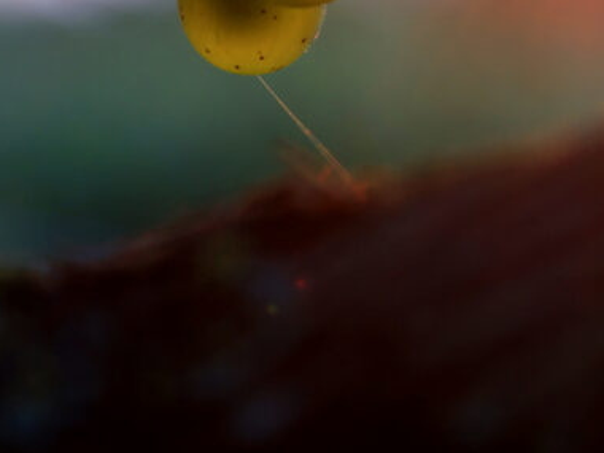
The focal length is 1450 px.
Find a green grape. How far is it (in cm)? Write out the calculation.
Pixel: (245, 27)
Endpoints: (178, 11), (312, 42)
Apparent span = sqrt((312 - 178)**2 + (42 - 11)**2) = 138 px
True span ~ 1.4 cm
Depth = focal length * true span / apparent span = 1450 * 1.4 / 138 = 14.7 cm
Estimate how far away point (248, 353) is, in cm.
21.8
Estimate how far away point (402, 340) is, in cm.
21.6
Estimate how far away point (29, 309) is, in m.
0.220
